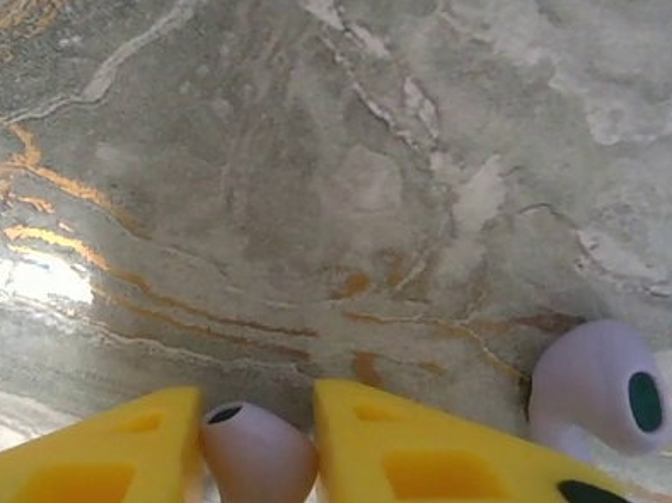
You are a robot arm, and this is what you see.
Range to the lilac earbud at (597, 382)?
78 mm
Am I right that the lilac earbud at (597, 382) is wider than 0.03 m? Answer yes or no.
no
